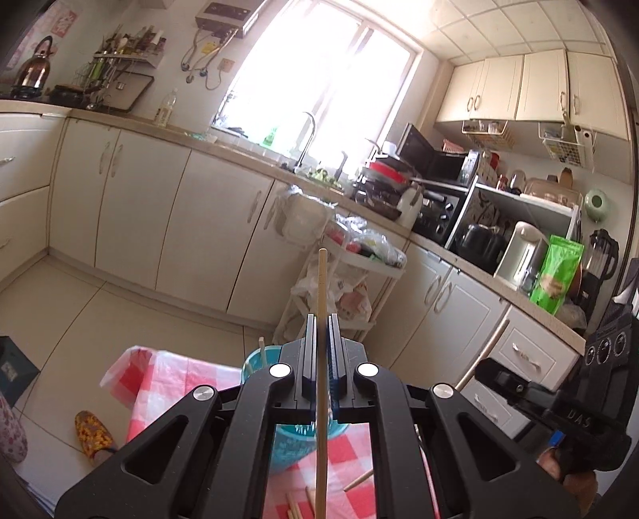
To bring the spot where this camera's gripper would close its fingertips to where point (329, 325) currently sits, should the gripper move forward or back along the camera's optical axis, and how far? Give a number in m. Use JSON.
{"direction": "back", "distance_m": 0.024}

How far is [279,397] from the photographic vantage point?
6.9 cm

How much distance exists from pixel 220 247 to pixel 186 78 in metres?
1.111

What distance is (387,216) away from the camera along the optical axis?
46.88 inches

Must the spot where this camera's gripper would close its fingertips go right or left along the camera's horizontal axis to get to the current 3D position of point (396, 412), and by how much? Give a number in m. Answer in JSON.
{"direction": "right", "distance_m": 0.022}

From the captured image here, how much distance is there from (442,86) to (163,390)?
7.469 feet

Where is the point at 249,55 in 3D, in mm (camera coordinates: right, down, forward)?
(-430, -1275, 1094)

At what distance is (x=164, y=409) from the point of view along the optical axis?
252 mm

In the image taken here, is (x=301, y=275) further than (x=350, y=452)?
Yes

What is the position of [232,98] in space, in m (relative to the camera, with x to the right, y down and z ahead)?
(-0.540, -1.024, 1.246)

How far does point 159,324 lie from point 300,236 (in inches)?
29.13

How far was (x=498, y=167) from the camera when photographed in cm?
126.1

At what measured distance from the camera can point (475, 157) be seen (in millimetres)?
1132

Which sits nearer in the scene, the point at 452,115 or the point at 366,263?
the point at 366,263

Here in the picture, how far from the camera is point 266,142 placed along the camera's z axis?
54.04 inches

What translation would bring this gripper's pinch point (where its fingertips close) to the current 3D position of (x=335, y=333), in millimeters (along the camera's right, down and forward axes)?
(8, -4, -31)

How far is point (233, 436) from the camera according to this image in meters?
0.048

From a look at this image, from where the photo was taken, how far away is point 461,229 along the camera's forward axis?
3.750 feet

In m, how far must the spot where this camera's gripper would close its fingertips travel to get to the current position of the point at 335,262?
0.738

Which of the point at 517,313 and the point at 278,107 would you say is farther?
the point at 278,107

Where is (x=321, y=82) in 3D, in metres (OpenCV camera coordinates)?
(0.026, -1.214, 1.369)

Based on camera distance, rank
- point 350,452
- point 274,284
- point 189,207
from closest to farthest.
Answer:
point 350,452
point 189,207
point 274,284

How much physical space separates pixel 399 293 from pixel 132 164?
137.1 cm

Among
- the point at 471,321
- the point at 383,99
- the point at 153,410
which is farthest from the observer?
the point at 383,99

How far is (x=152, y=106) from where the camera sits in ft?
3.276

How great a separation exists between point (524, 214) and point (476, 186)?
31.7cm

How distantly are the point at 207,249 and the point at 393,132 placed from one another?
1439 millimetres
